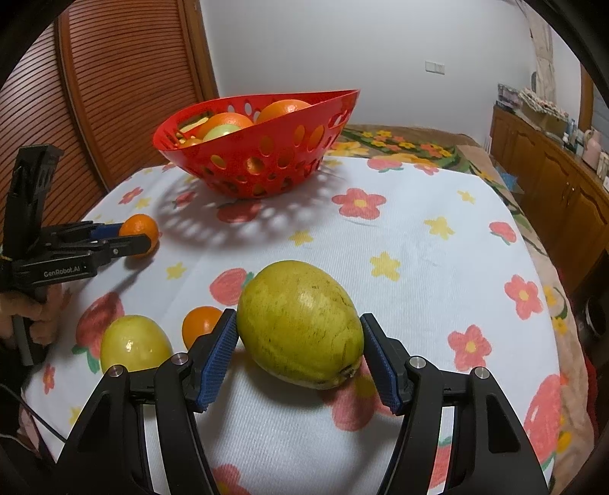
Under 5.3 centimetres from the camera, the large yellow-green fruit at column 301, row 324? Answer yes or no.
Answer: No
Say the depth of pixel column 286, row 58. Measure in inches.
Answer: 57.9 inches
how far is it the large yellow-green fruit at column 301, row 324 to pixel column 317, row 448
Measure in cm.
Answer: 7.3 centimetres
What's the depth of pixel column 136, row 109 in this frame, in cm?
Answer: 65.6 centimetres
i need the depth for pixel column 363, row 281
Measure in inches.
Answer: 6.3 inches
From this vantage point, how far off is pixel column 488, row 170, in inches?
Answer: 31.4 inches
